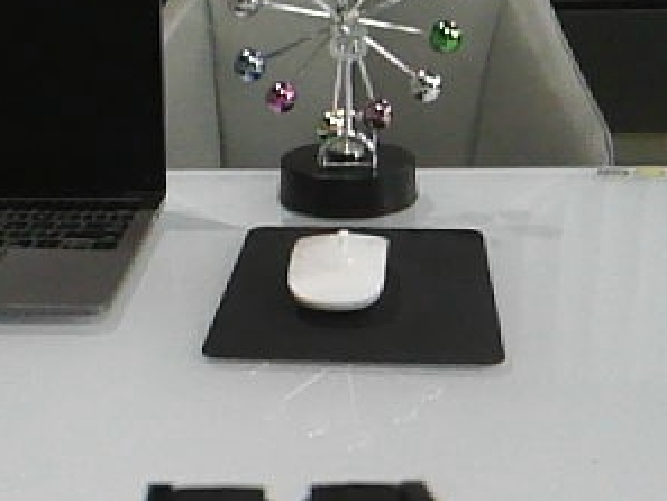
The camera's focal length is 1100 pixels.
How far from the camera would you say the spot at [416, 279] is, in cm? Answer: Depth: 68.6 centimetres.
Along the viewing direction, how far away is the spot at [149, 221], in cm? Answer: Its depth is about 76.8 centimetres.
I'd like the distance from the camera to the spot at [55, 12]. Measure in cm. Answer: 79.5 centimetres.
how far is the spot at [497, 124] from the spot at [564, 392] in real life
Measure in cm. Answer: About 48.2 centimetres apart.
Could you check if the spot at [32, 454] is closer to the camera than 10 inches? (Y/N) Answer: N
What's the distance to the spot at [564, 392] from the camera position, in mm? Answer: Maybe 555 millimetres.
